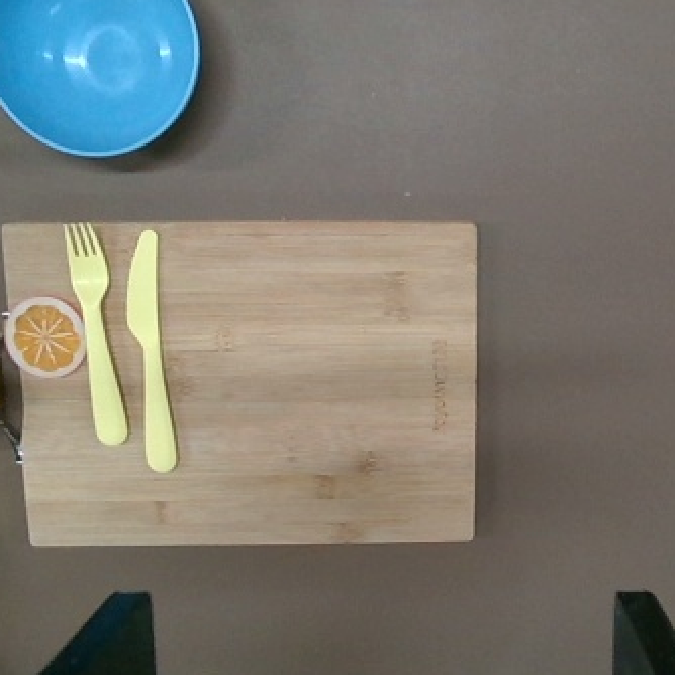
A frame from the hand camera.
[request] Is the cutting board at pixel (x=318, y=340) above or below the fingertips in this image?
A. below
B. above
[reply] B
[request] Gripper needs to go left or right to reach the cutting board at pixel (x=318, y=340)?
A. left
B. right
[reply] A
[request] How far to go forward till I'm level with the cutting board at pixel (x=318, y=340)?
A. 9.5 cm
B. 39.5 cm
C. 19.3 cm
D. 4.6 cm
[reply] B
